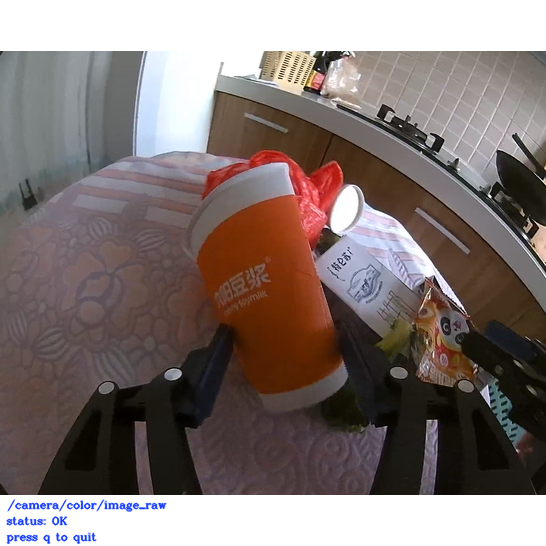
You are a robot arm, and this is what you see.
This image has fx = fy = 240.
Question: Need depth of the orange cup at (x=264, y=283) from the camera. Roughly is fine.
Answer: 0.11 m.

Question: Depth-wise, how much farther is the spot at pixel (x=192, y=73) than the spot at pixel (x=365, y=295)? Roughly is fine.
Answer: 0.26 m.

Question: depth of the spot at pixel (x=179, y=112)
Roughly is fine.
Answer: 0.50 m.

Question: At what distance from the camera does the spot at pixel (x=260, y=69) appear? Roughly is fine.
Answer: 0.56 m.

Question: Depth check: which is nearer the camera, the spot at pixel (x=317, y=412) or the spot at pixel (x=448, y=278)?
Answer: The spot at pixel (x=317, y=412).

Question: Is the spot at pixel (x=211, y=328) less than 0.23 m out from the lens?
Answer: Yes.

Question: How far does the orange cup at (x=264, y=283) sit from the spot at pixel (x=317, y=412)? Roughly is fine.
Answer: 0.10 m.

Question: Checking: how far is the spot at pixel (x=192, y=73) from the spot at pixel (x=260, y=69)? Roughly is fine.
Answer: 0.25 m.

